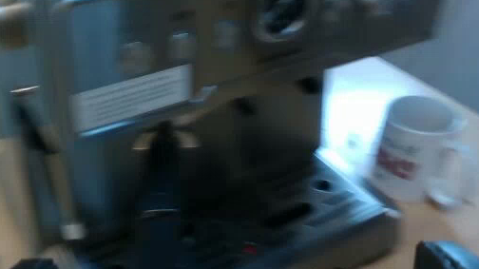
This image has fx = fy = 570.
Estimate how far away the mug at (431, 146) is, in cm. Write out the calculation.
True size ≈ 11.0 cm
Edges: (418, 201), (443, 104)
Apparent size = √((443 − 418)² + (201 − 104)²) = 100 px
Distance = focal length × true size / apparent size = 570 × 11.0 / 100 = 62.7 cm
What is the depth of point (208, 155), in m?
0.548
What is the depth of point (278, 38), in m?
0.375
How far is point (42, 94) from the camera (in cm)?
32.5
